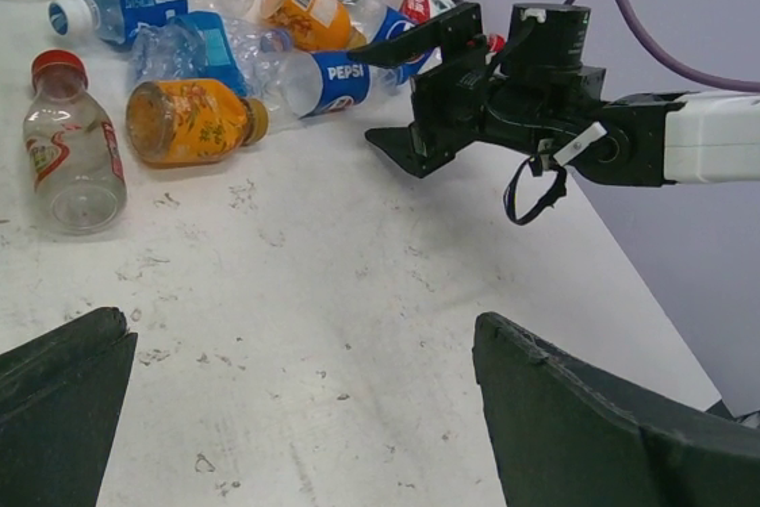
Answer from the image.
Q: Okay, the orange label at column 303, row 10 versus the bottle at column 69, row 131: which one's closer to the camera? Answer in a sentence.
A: Out of the orange label at column 303, row 10 and the bottle at column 69, row 131, closest to the camera is the bottle.
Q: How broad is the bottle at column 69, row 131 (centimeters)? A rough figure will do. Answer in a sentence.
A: Width-wise, the bottle at column 69, row 131 comes in at 6 centimetres.
